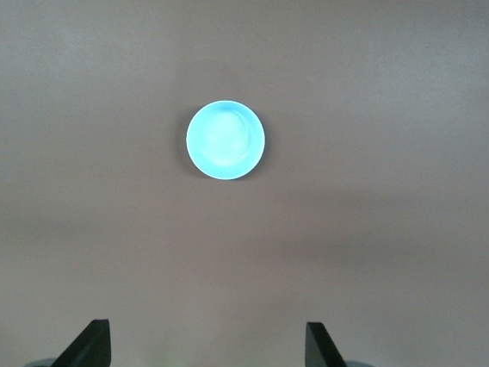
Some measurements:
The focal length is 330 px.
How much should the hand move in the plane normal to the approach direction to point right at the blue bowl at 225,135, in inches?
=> right: 0.1 inches; up: 5.3 inches
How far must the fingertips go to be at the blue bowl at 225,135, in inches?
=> roughly 16.8 inches
